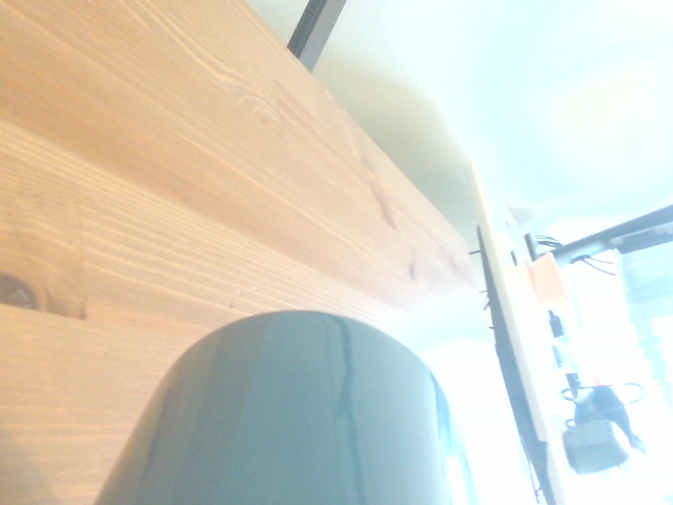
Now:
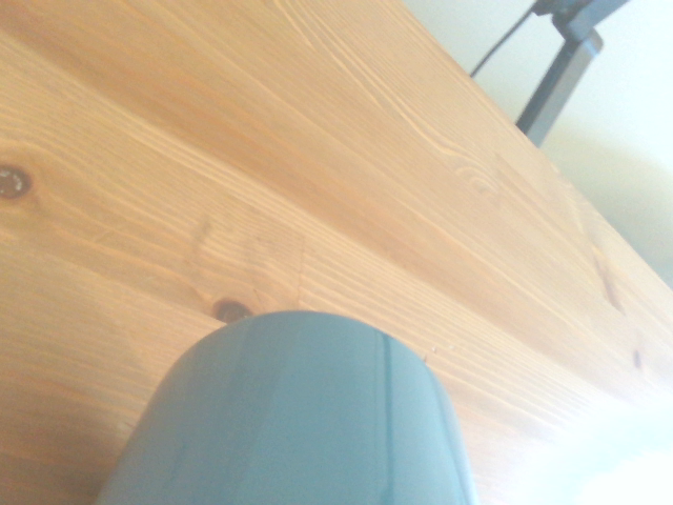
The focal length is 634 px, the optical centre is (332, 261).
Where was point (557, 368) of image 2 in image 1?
[350, 291]
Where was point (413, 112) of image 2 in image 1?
[185, 34]
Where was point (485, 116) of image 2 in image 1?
[259, 40]
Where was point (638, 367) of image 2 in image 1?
[414, 279]
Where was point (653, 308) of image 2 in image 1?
[420, 223]
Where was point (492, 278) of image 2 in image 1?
[285, 211]
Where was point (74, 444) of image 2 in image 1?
out of view
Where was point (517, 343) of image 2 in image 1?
[314, 273]
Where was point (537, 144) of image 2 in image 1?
[311, 70]
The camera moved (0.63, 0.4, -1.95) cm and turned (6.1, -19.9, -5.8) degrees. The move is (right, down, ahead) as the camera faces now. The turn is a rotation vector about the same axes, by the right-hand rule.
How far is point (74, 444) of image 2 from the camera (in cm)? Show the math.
Same point in image 1: out of view, so can't triangulate
Estimated depth ≈ 16.5 cm
